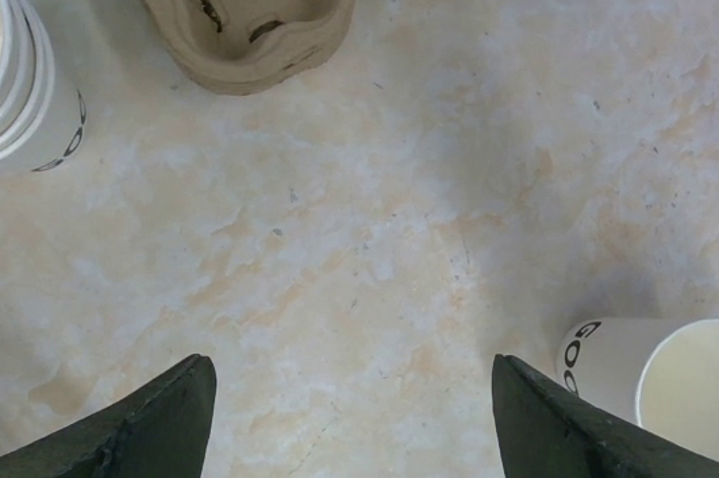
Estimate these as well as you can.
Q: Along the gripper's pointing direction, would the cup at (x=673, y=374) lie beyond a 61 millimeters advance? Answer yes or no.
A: yes
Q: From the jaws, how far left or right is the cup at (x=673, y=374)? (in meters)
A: 0.213 meters right
